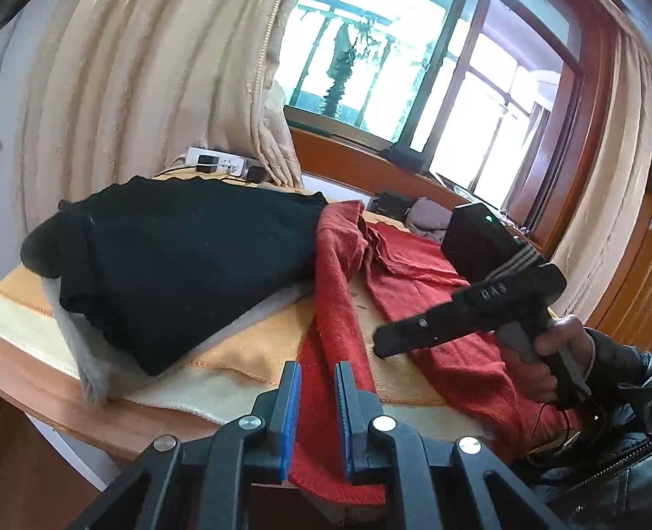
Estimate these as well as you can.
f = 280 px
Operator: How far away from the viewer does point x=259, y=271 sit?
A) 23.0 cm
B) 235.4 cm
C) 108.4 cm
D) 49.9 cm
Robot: A)
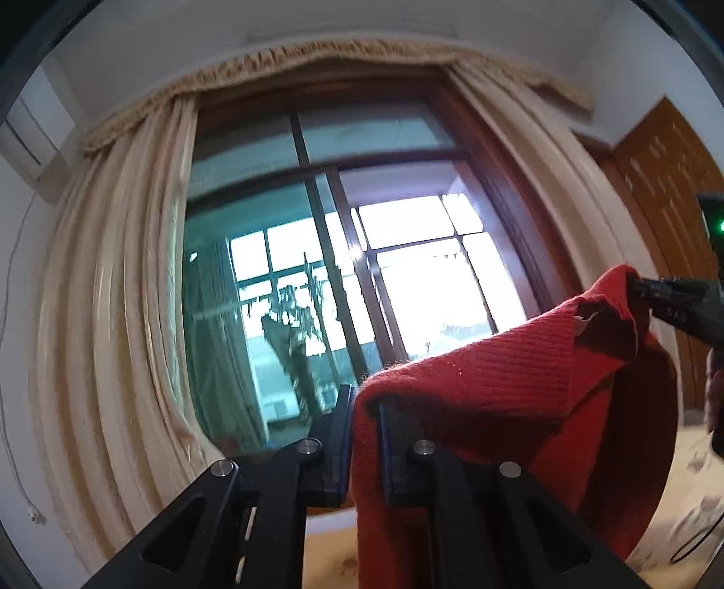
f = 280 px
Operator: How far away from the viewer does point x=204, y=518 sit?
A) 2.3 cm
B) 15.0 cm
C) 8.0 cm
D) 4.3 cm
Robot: D)
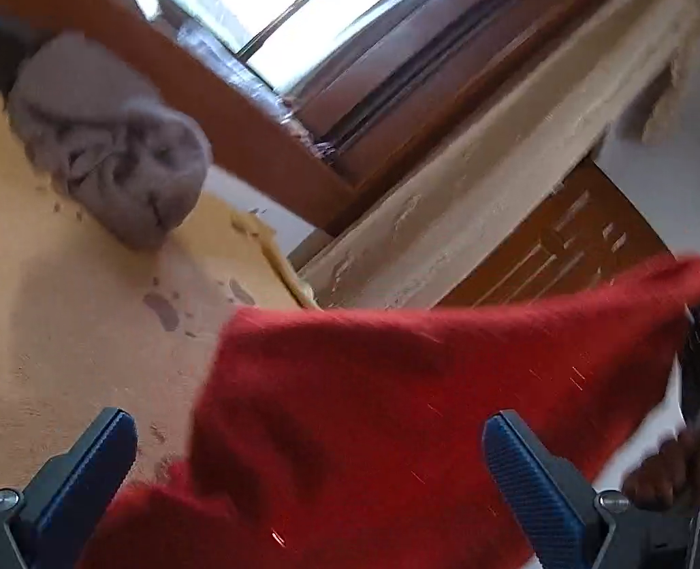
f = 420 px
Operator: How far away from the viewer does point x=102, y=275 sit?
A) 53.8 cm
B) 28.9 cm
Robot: B)
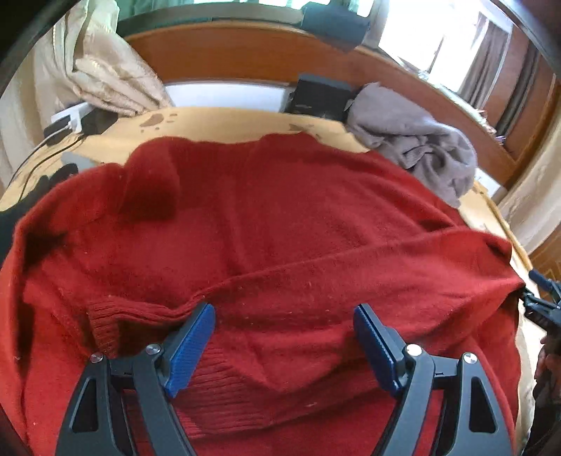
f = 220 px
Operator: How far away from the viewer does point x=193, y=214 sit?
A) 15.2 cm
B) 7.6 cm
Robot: A)
